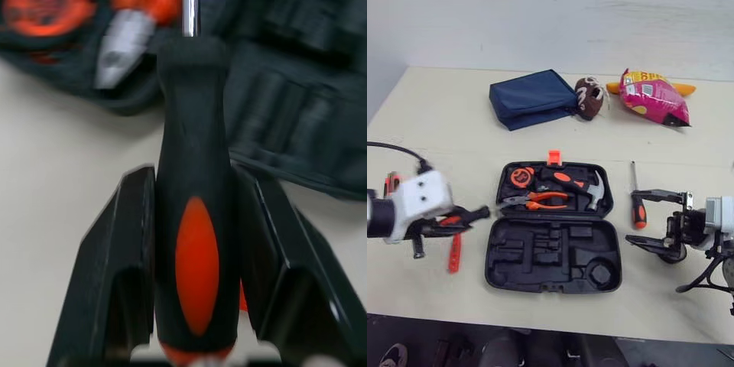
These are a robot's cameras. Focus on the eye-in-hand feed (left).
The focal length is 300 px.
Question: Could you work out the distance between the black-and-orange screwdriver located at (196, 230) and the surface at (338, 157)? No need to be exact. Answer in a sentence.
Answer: Measured in 3D, the distance from the black-and-orange screwdriver located at (196, 230) to the surface at (338, 157) is 14 cm.

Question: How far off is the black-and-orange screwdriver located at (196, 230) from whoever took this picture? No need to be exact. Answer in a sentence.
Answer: The range from the camera to the black-and-orange screwdriver located at (196, 230) is 7 cm.

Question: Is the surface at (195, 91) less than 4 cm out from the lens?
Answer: No.

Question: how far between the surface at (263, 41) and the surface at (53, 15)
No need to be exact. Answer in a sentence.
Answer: The surface at (53, 15) lies at a distance from the surface at (263, 41) of about 16 cm.

